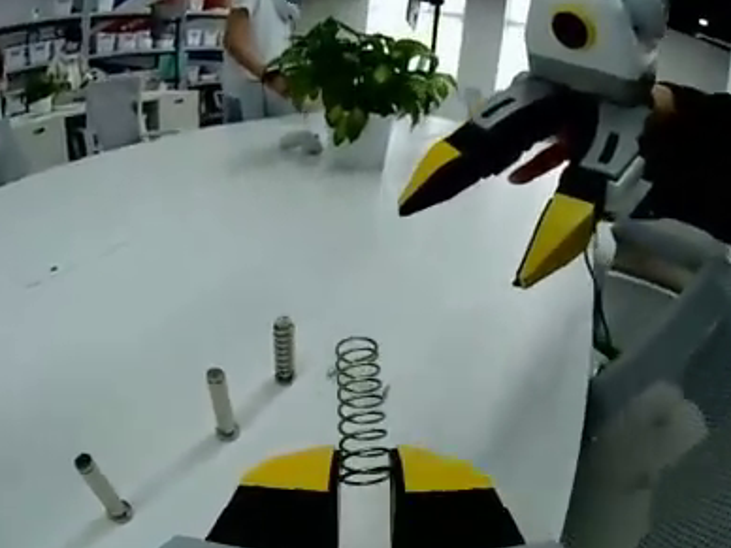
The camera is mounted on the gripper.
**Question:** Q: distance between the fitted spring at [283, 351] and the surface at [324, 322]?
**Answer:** 9.5 centimeters

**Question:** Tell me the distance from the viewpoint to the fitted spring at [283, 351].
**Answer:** 28.5 centimeters

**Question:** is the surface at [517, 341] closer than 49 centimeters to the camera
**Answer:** yes

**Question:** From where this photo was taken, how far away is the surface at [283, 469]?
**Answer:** 9.1 centimeters

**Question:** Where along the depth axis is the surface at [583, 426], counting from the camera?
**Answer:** 29.4 centimeters

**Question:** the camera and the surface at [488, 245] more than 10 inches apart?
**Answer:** yes

